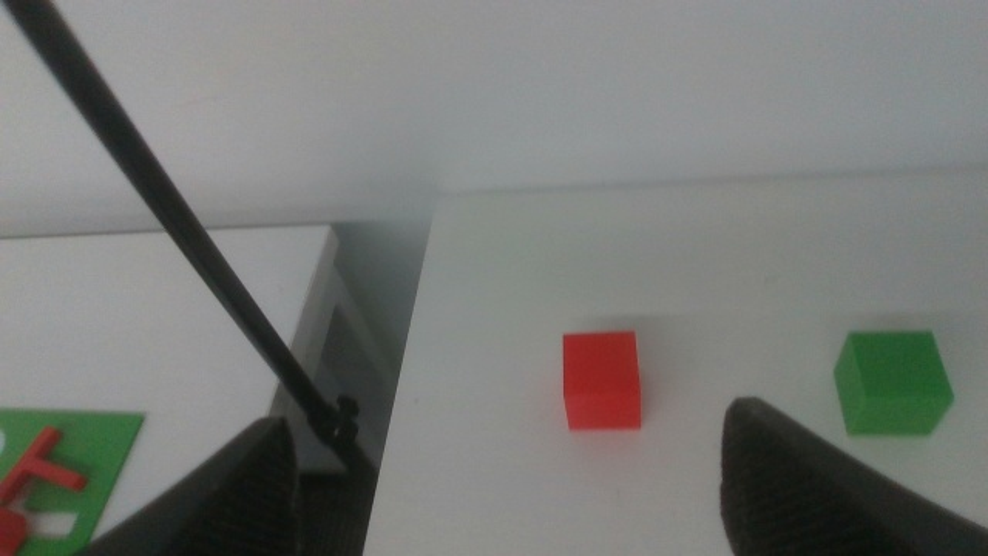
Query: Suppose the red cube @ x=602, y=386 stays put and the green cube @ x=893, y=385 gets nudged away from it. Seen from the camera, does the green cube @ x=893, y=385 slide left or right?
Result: Right.
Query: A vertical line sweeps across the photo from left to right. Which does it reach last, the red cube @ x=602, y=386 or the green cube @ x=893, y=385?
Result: The green cube.
